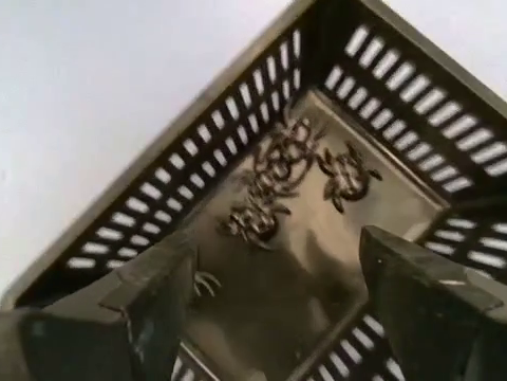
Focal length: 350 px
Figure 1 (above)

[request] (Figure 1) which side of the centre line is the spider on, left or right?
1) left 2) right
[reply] 2)
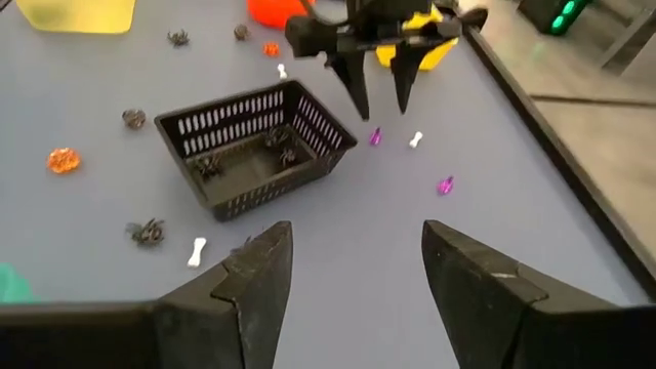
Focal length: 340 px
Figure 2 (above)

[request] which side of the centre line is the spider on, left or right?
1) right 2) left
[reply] 2)
